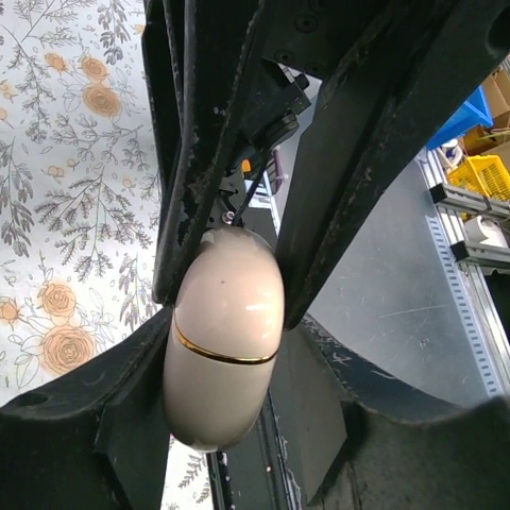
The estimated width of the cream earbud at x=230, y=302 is 21 millimetres.
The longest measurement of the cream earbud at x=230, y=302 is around 48 millimetres.
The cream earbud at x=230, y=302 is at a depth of 87 millimetres.
